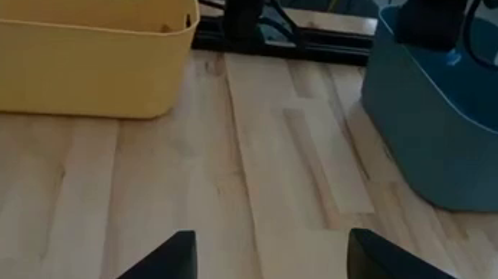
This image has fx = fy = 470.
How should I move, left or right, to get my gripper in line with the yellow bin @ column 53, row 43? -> That's left.
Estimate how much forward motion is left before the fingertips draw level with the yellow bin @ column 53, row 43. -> The yellow bin @ column 53, row 43: 0.364 meters.
